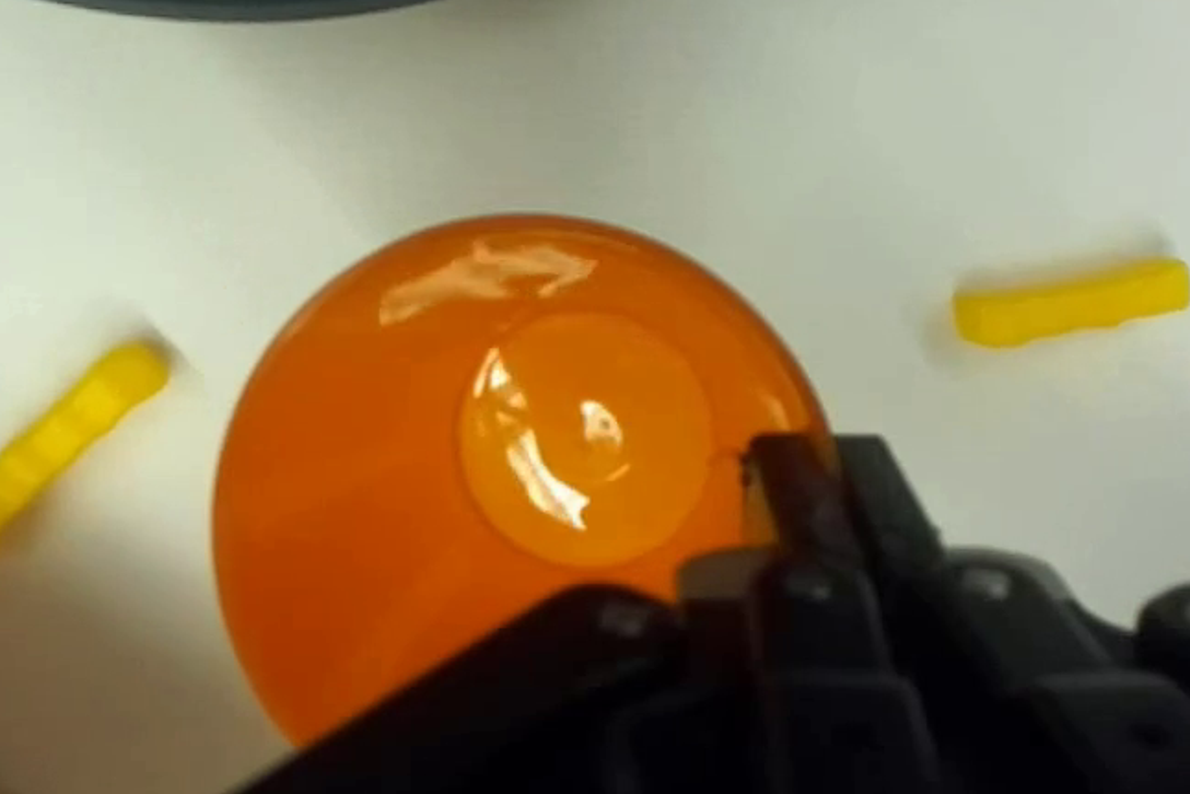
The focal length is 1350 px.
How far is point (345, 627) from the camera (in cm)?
18.3
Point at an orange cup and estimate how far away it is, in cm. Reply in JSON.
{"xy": [505, 406], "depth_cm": 18.5}
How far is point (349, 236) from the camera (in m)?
0.271
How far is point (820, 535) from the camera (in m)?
0.140
